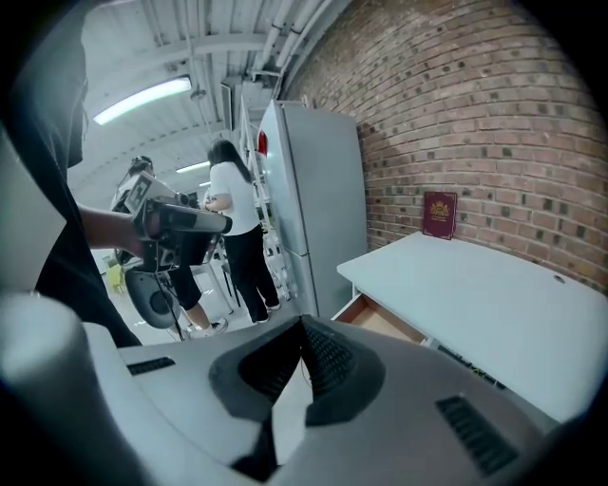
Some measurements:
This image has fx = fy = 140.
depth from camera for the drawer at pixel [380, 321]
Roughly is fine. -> About 49cm.
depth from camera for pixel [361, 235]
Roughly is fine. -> About 98cm.
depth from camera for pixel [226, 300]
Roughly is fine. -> About 131cm.
